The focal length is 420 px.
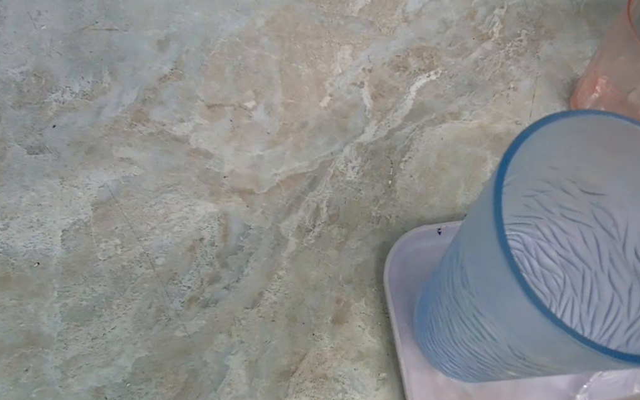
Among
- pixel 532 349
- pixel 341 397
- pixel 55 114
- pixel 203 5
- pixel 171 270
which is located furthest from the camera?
pixel 203 5

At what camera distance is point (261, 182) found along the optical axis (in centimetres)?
29.5

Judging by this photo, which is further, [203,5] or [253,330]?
[203,5]

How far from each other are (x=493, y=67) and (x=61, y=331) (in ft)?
1.143

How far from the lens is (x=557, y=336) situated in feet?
0.374

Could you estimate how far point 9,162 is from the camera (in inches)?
11.64

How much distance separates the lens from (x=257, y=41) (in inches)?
13.75

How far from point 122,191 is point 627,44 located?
0.332 m

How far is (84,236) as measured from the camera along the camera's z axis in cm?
27.5

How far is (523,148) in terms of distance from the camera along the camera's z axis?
0.142 metres

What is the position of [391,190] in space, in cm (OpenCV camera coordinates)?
(5.1, -0.5, 29.5)

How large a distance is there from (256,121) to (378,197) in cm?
10.1

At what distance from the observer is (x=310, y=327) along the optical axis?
251 mm

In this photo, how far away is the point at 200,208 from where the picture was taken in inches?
11.23

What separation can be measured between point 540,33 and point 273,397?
34.6cm

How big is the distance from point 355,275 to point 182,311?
0.349 ft

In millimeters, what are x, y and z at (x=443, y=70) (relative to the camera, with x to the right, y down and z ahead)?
(99, -93, 345)

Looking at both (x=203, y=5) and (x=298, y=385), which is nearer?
(x=298, y=385)

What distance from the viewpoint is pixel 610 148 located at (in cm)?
15.1

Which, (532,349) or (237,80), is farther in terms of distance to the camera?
(237,80)

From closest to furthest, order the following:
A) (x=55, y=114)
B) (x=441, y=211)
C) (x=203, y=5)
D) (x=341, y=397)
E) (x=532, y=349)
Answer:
(x=532, y=349) → (x=341, y=397) → (x=441, y=211) → (x=55, y=114) → (x=203, y=5)

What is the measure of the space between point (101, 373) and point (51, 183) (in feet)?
0.399

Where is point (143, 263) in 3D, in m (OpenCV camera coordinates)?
(-0.106, 0.038, 0.268)
